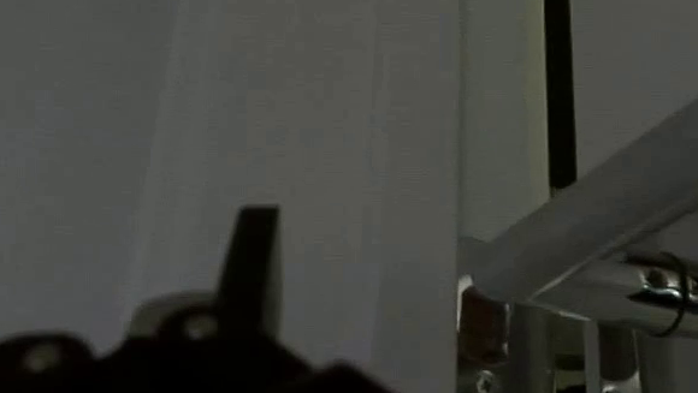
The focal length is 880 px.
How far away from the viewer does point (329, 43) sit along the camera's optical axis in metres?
0.309

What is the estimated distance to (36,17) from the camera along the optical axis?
29.0 centimetres

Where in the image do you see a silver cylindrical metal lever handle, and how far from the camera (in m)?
[644,174], 0.192 m

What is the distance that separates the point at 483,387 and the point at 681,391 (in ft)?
0.201

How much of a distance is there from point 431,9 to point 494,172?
0.215ft

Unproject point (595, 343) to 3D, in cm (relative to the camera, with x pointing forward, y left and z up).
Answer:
(29.6, -8.2, -4.8)

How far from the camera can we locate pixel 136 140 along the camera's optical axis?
0.928ft

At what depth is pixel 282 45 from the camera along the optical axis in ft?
0.999

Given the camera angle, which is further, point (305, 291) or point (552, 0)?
point (552, 0)

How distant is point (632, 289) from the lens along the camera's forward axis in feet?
0.796

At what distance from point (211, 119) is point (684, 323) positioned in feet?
0.514

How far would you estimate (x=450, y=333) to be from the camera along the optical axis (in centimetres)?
28.8

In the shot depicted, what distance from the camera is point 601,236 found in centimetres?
21.1

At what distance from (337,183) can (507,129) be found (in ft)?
0.257

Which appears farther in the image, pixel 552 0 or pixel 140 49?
pixel 552 0

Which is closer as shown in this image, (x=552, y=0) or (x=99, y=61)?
(x=99, y=61)

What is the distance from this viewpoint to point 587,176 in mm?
211

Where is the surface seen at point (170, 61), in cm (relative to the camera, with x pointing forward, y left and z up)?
(29.4, 6.0, 4.5)
